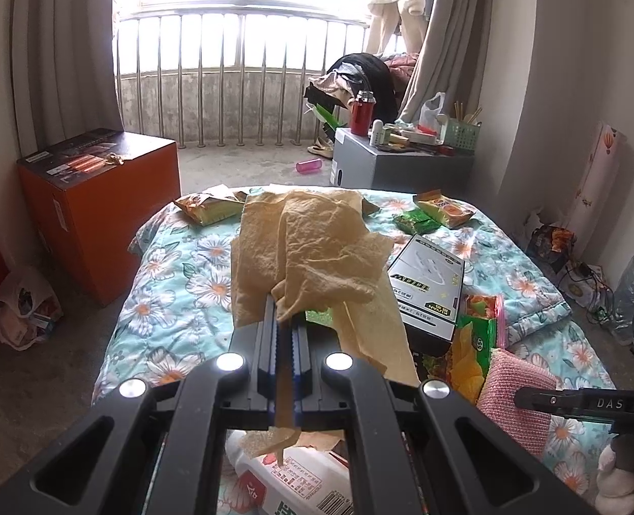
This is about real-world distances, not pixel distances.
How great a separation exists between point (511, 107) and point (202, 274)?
143.0cm

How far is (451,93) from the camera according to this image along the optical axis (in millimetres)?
1280

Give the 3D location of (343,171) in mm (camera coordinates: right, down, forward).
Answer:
(118, -367, 1310)

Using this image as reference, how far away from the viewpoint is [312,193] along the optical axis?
0.425 feet

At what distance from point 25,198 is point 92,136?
1.233 feet

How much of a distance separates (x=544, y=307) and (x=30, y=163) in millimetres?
1396

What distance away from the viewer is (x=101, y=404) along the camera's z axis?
0.056 m

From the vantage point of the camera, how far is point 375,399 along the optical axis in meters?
0.069

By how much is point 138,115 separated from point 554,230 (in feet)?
8.704

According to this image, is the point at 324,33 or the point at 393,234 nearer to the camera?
the point at 393,234

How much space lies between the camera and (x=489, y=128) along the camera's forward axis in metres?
1.245

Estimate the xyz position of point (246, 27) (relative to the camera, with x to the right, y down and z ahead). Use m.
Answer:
(-0.445, -1.548, 1.660)

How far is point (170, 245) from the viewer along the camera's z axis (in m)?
0.373

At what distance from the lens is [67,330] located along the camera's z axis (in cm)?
71.8

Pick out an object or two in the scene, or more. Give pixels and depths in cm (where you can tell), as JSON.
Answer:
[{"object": "flowered bed", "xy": [182, 289], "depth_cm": 31.7}, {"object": "crumpled yellow paper wrapper", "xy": [308, 248], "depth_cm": 11.4}, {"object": "white labelled package", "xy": [308, 496]}, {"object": "orange box", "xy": [100, 207], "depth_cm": 70.1}, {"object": "sponge", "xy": [513, 371], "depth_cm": 20.8}]

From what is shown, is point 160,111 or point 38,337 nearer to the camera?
point 38,337

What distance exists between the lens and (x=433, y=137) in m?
1.190

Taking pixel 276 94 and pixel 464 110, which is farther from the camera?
pixel 276 94
